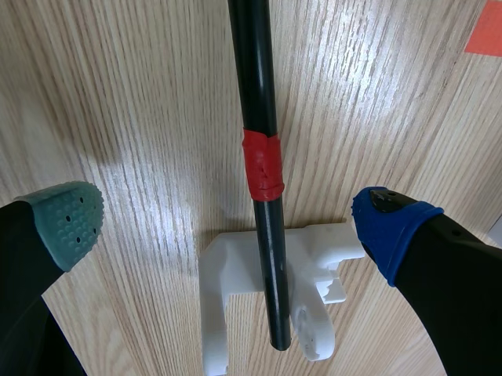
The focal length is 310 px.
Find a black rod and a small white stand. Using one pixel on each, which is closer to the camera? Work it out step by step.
Black rod: pixel (260, 103), depth ≈ 9.4 cm
Small white stand: pixel (227, 291), depth ≈ 15.5 cm
Comparison: 9.4 < 15.5
Closer: black rod
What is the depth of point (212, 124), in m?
0.126
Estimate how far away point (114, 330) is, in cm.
20.4
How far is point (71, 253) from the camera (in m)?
0.099
